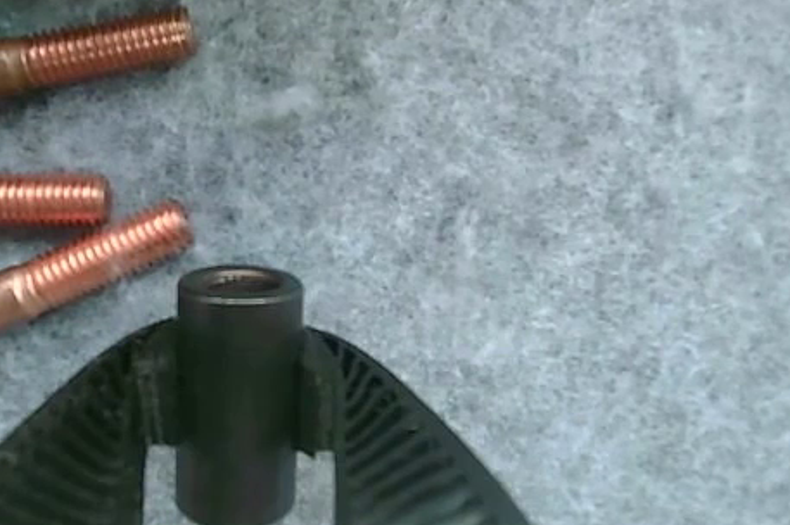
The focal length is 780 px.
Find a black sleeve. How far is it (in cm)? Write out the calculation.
Location: (237, 387)
Edges: (180, 397), (299, 397)
Span in the image = 299 - 180 = 119 px
Real span ≈ 1.7 cm
Distance from the camera = focal length * real span / span in the image = 780 * 1.7 / 119 = 11.1 cm
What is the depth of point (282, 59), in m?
0.14
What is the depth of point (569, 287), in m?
0.14
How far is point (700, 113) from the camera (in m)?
0.14
